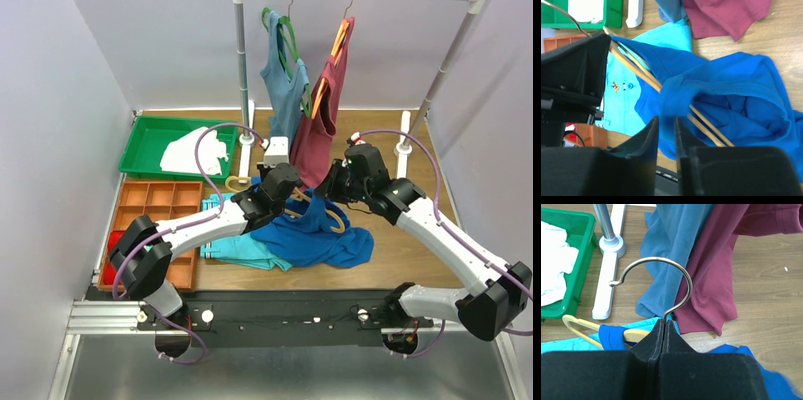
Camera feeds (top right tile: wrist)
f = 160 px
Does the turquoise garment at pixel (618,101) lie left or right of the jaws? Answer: The turquoise garment at pixel (618,101)? left.
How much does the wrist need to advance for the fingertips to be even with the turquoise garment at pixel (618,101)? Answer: 187mm ahead.
